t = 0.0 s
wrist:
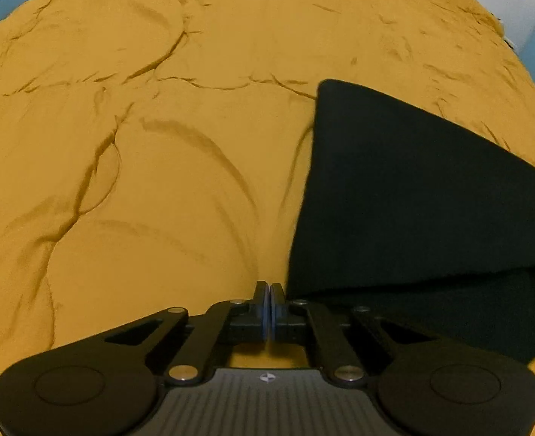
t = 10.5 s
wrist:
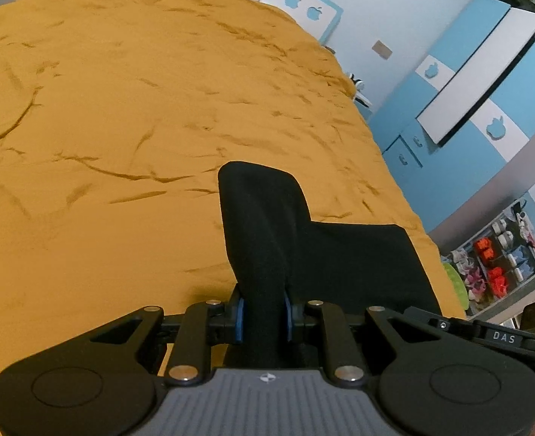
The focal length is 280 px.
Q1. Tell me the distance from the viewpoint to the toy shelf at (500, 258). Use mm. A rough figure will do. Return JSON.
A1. {"value_mm": 1265}

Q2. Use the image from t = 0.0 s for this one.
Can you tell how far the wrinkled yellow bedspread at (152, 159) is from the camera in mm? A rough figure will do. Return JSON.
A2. {"value_mm": 179}

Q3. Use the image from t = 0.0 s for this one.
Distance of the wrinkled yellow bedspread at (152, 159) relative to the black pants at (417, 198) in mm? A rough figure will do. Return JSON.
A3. {"value_mm": 184}

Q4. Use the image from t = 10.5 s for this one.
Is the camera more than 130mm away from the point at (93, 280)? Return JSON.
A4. {"value": true}

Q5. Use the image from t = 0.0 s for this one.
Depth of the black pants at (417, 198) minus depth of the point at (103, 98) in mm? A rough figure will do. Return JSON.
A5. {"value_mm": -43}

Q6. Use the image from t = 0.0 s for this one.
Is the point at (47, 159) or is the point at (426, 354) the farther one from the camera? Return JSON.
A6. {"value": "point at (47, 159)"}

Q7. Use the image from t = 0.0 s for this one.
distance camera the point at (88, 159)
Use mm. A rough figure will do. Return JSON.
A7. {"value_mm": 165}

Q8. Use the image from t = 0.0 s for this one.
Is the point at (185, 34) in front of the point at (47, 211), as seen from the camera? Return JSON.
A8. {"value": false}

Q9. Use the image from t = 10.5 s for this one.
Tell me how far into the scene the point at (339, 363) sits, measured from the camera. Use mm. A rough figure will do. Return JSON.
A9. {"value_mm": 63}

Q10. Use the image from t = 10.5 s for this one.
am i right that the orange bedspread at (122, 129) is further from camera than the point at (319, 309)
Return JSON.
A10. {"value": true}

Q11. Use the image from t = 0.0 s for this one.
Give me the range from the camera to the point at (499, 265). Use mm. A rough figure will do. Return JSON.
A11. {"value_mm": 147}

